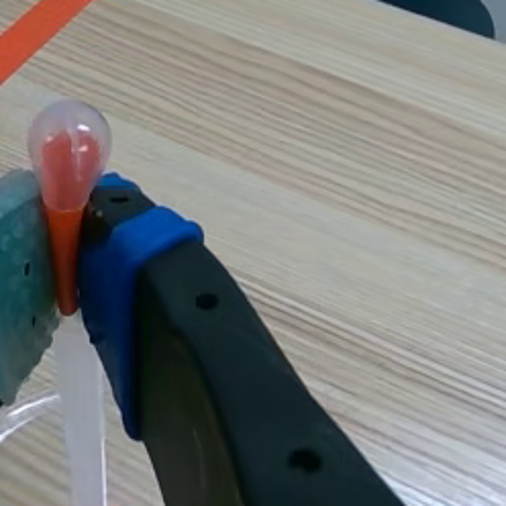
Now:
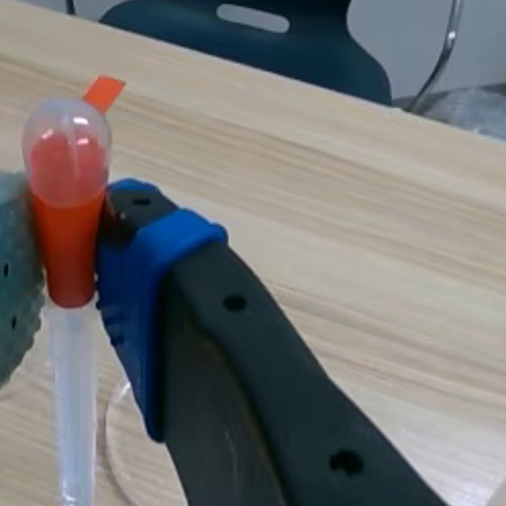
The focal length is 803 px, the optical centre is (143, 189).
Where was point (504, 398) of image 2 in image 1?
out of view
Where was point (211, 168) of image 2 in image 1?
[206, 105]
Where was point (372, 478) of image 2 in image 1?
on the gripper
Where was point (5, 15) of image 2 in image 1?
out of view
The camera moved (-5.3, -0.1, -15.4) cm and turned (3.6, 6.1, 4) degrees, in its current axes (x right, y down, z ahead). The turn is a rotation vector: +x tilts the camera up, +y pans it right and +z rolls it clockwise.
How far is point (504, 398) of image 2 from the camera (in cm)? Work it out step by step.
In image 1: out of view, so can't triangulate
Depth by eye ≈ 38.9 cm
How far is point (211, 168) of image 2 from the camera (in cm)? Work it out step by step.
In image 1: (206, 105)
Lens distortion: small
Without the rotation = (206, 105) rotated by (-3.6, -6.1, -4) degrees = (116, 155)
Shift in x = 116 − 211 = -95 px
Pixels from centre = 116 − 143 = -27 px
Depth = (focal length × move right − pixels from centre × move ahead) / shift = (803 × (-5.3) − (-27) × (-15.4)) / (-95) = (-4255.9 − 415.8) / (-95) = -4671.7 / (-95) = 49.2 cm
